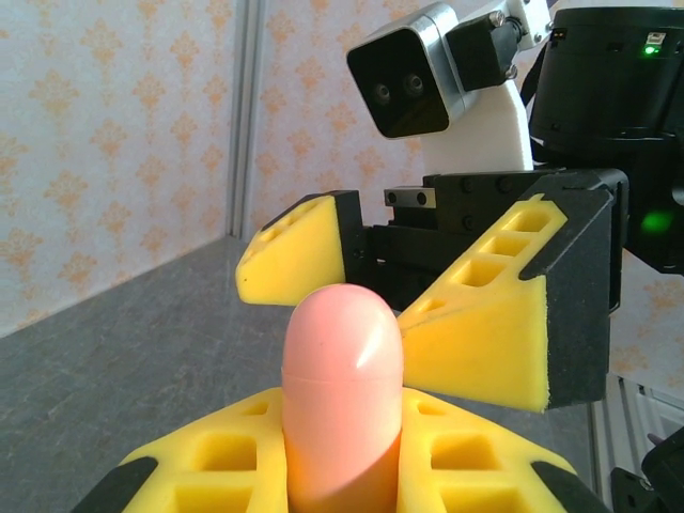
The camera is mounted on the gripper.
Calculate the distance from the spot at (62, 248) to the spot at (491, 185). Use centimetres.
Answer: 62.4 cm.
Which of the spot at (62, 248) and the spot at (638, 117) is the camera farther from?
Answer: The spot at (62, 248).
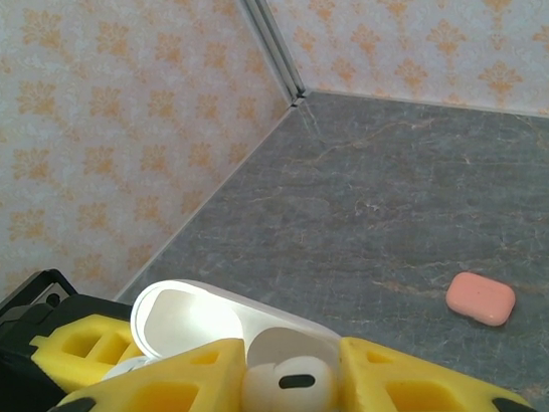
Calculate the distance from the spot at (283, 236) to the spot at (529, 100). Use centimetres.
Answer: 39.8 cm.
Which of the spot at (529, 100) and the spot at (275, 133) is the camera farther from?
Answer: The spot at (275, 133).
